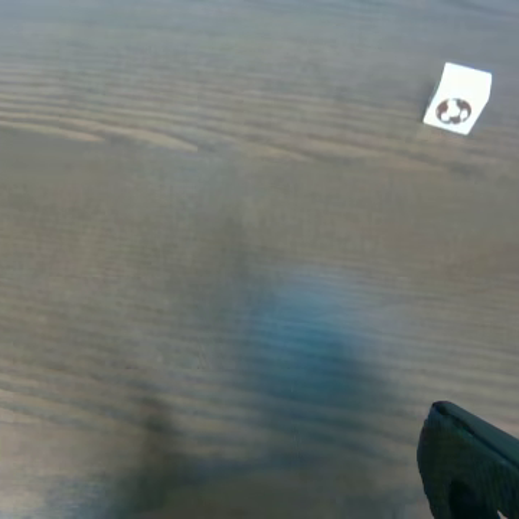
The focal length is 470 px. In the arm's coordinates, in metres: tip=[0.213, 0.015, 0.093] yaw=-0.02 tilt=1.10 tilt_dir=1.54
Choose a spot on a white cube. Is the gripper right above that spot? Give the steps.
White cube: pixel (464, 87)
Spot straight below the gripper: (190, 511)
Error right in the picture ~ 0.170 m
Error up in the picture ~ 0.239 m
Picture right, in the arm's axes = (cos(yaw), sin(yaw)) = (cos(-0.02), sin(-0.02)) = (1.000, -0.020)
Picture up, in the arm's axes = (-sin(yaw), cos(yaw)) = (0.020, 1.000)
Move = error right * picture right + error up * picture up = 0.170 * (1.000, -0.020) + 0.239 * (0.020, 1.000) = (0.175, 0.236) m
Target = tip + move = (0.213, 0.015) + (0.175, 0.236) = (0.388, 0.251) m
Length of the move = sqrt(0.175**2 + 0.236**2) = 0.294 m
Lined up (within 0.02 m)? 0.294 >= 0.02, so no
